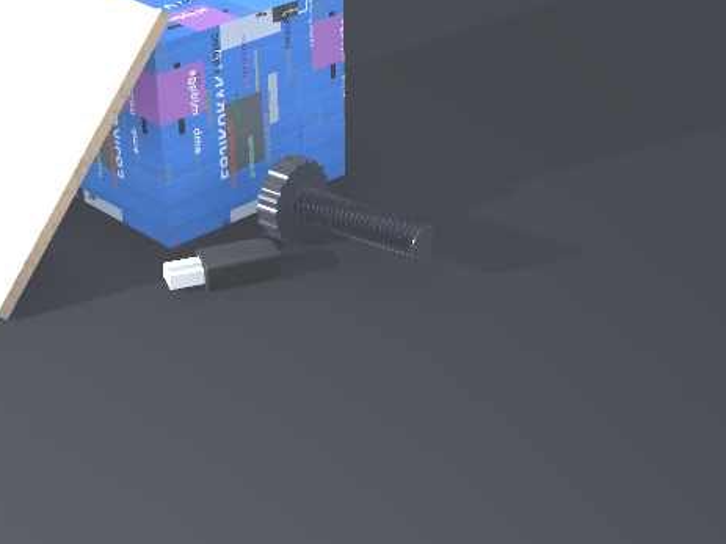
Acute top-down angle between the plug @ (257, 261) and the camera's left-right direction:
21°
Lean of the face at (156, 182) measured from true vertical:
0°
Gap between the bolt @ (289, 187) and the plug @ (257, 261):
6 mm
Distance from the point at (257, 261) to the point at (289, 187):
39 mm
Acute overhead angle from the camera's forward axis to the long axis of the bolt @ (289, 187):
54°
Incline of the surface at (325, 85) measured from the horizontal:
90°
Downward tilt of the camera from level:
30°
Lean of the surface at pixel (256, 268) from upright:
1°
